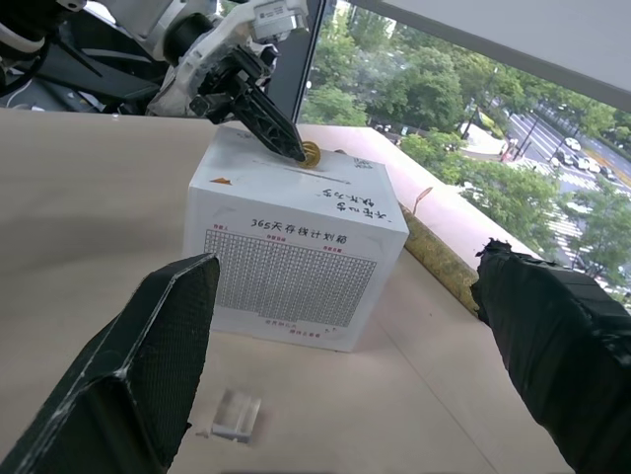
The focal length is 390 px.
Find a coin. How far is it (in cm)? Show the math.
Position in the image: (312, 153)
Opposite edges: (308, 168), (312, 142)
Size in pixels = sqrt((312 - 308)**2 + (168 - 142)**2) = 26 px
Real size ~ 2.5 cm
Distance = focal length * real size / size in pixels = 390 * 2.5 / 26 = 37.5 cm
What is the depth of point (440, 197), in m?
0.634
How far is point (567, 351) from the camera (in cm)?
6.8
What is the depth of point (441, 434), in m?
0.327
